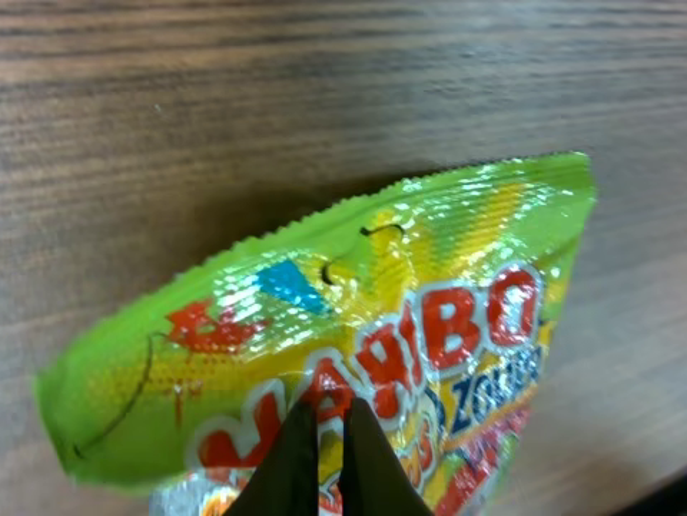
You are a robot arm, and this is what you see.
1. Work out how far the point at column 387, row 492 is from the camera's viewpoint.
Approximately 2.4 in.
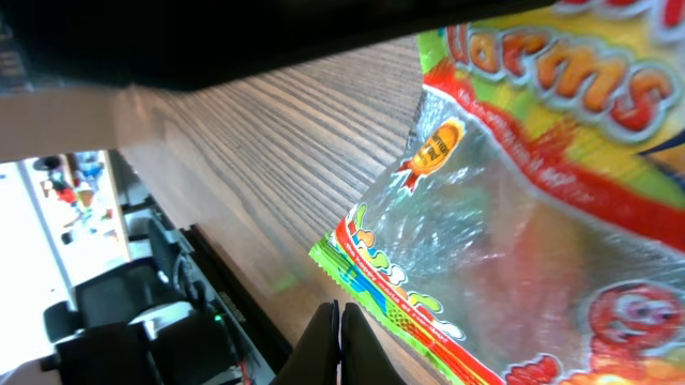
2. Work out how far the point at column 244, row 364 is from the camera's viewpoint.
Approximately 12.4 in.
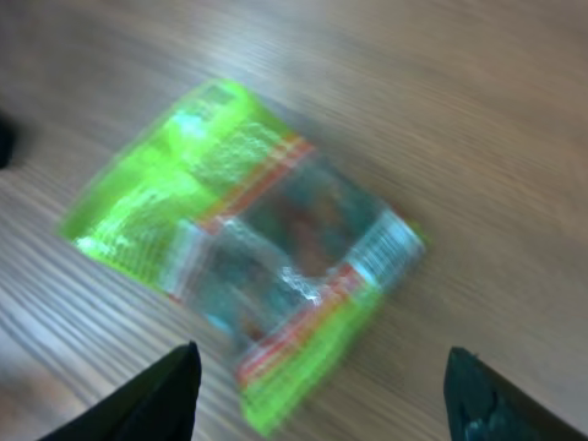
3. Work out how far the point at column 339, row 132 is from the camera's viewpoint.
Approximately 10.0 in.
